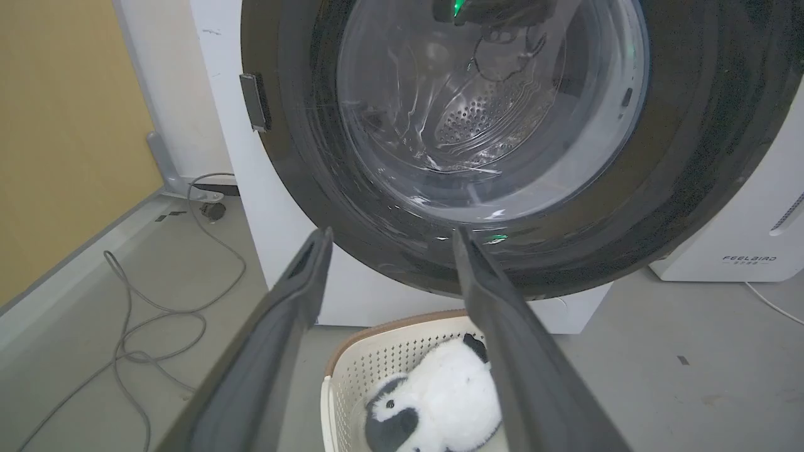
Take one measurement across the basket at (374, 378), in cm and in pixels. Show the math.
Real size ~ 23.6 cm
Endpoints: (322, 430), (444, 311)
Apparent size = sqrt((444 - 322)**2 + (430 - 311)**2) = 170 px
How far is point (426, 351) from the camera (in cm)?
52.1
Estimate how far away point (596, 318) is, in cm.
67.9
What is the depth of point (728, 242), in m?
0.665
